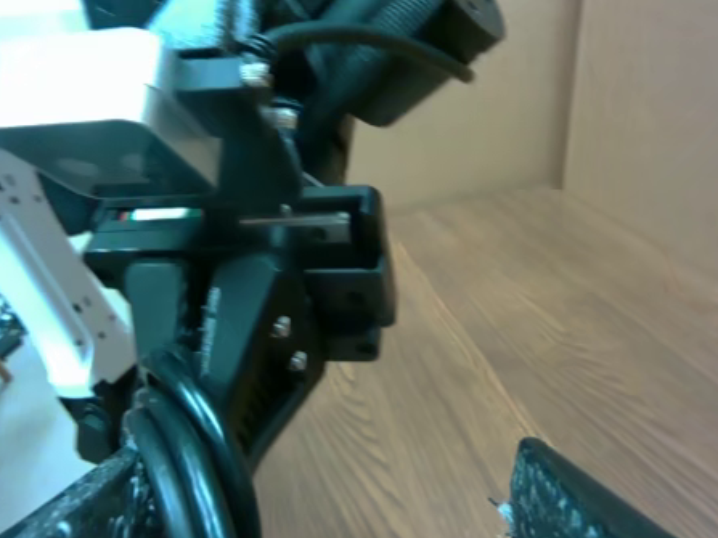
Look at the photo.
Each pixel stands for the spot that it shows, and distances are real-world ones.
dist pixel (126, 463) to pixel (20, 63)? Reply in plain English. That's roughly 9.0 cm.
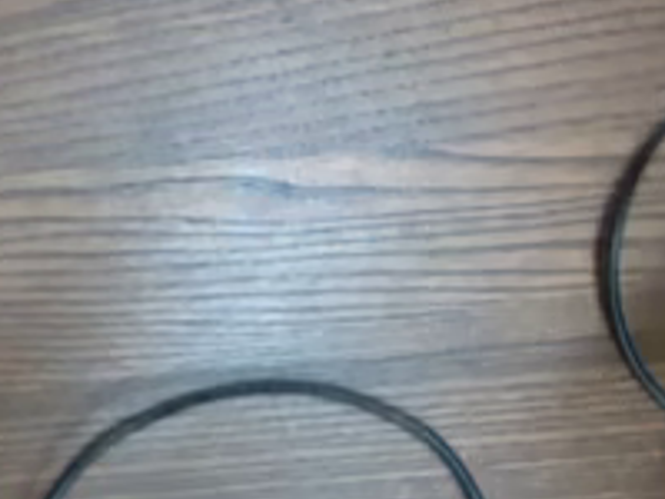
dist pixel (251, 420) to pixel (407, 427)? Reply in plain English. That's roughly 5.5 cm.
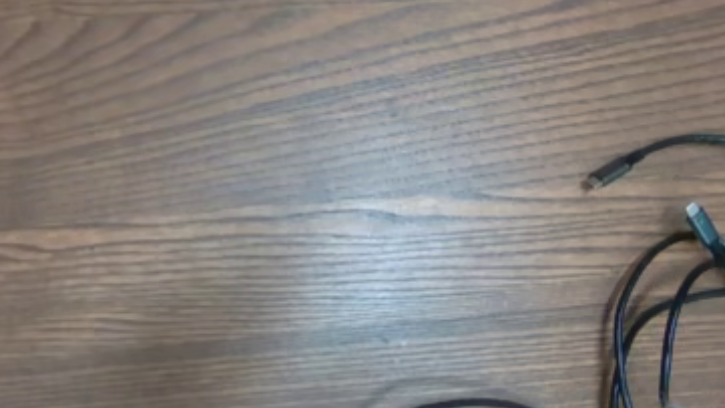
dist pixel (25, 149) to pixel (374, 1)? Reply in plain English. That's roughly 22.2 cm.
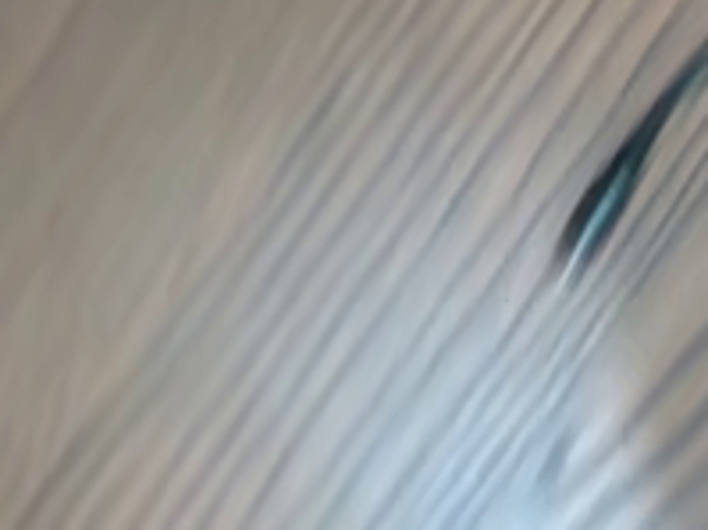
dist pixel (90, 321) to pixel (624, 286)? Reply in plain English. That's roughly 16.3 cm.
